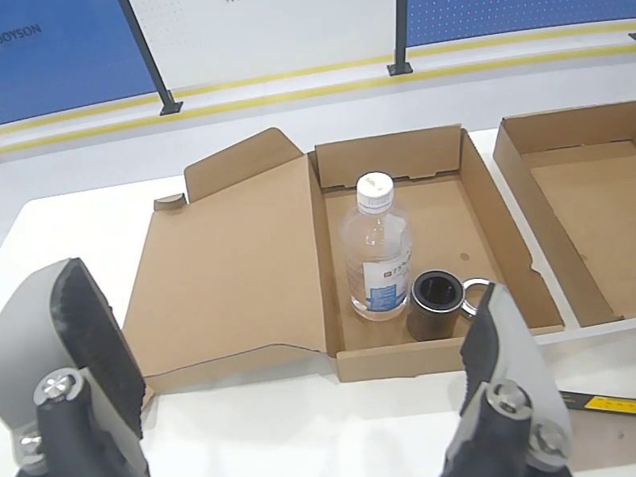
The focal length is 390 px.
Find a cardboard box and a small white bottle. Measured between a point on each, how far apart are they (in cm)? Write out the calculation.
Cardboard box: at (240, 284), depth ≈ 46.0 cm
Small white bottle: at (376, 234), depth ≈ 34.0 cm
Gap across the image ≈ 14.3 cm
Depth gap = 46.0 - 34.0 = 12.0 cm
Distance = sqrt(gap across the image^2 + depth gap^2) = sqrt(14.3^2 + 12.0^2) = 18.7 cm
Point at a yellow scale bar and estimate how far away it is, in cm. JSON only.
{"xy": [617, 406], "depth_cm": 34.1}
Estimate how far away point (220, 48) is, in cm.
231.4
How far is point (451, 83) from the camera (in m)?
2.128
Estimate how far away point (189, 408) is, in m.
0.423
